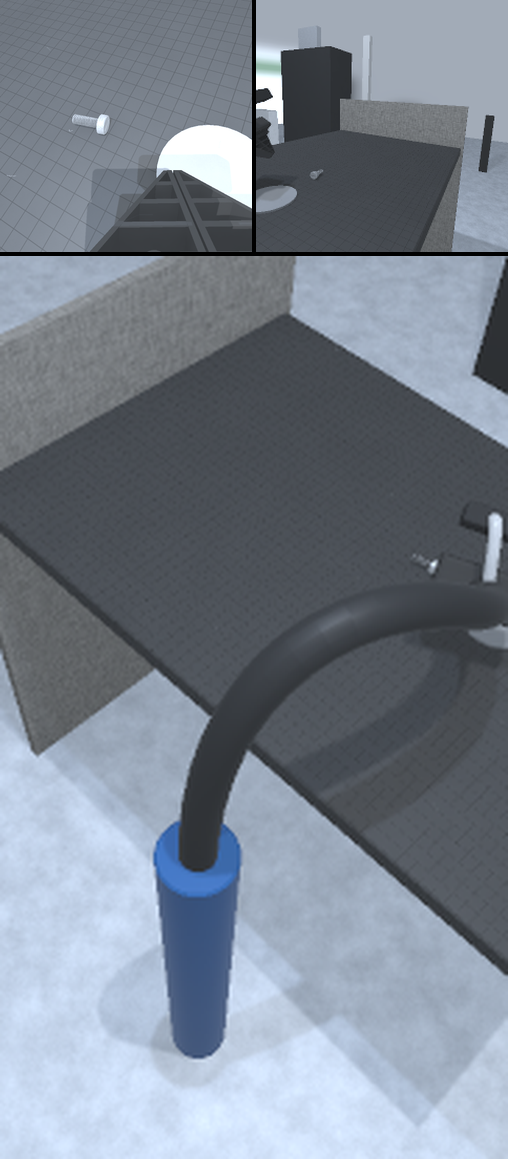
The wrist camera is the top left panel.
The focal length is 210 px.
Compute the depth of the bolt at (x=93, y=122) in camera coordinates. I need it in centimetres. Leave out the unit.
19.6
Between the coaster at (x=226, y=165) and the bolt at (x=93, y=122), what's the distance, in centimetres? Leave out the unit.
12.2
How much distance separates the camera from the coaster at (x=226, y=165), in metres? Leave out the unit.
0.174
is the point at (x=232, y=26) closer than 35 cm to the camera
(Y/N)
Y
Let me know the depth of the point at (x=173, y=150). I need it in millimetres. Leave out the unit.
185
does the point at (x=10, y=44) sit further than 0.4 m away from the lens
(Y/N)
N
